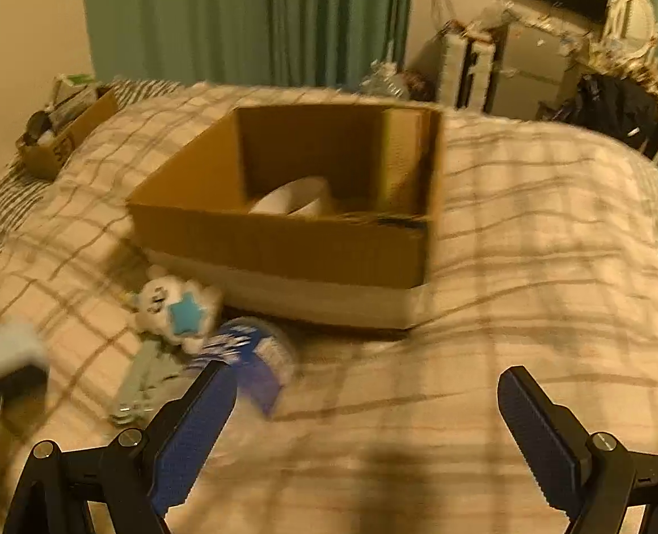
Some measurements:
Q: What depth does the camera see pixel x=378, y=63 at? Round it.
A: 1.7 meters
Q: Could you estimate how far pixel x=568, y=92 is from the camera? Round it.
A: 1.5 meters
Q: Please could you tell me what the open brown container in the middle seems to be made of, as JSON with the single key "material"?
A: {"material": "cardboard"}
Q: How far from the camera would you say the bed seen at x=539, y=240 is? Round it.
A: 0.3 meters
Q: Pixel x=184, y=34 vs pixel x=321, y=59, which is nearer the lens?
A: pixel x=184, y=34
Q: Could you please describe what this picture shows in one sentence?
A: An open cardboard box sits on a plaid-covered bed beside a small white plush toy with a blue star and a blue-labelled container, with dark gripper fingers reaching in from the bottom corners.
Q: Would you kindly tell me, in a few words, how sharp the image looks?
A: Somewhat soft and blurry.
